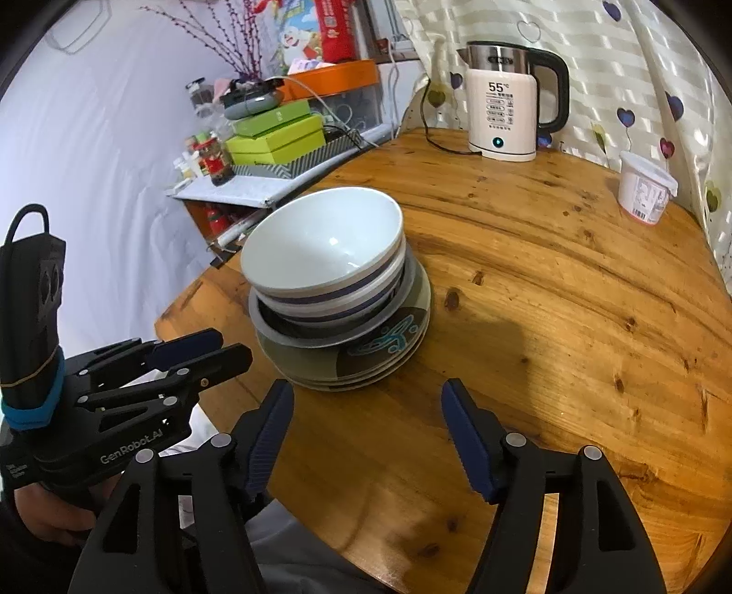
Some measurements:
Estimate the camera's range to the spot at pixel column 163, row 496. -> 0.052 meters.
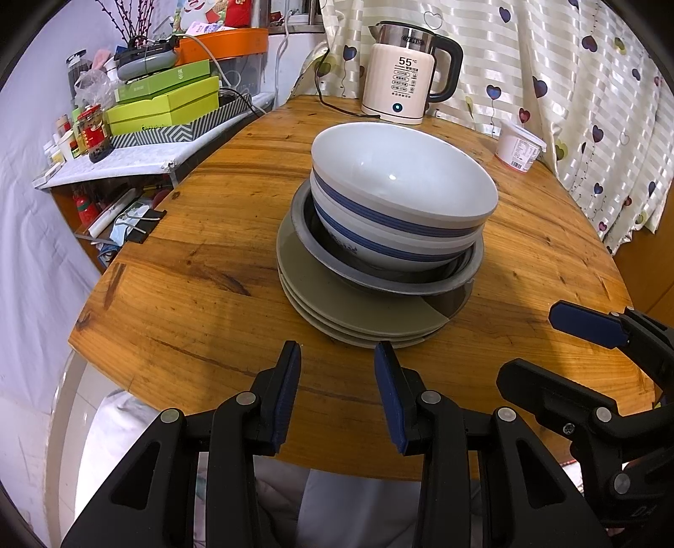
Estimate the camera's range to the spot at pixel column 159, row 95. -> 0.302 meters.
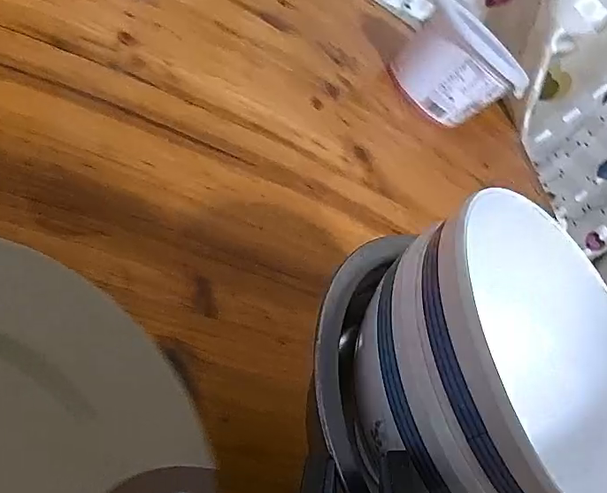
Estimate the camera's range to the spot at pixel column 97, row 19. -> 0.284 meters.
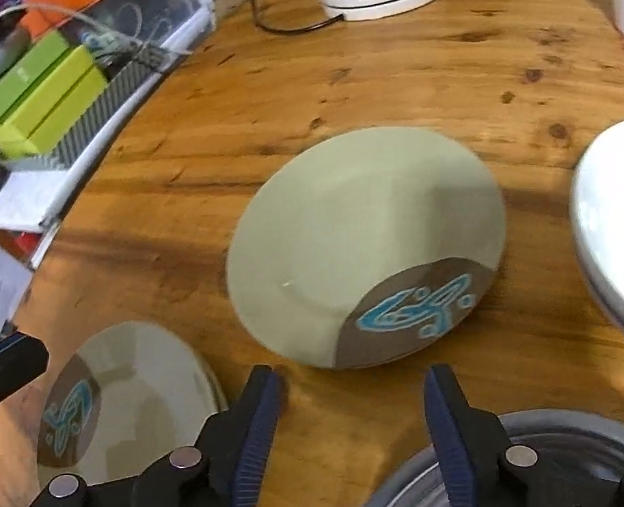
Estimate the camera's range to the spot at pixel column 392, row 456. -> 0.165 meters.
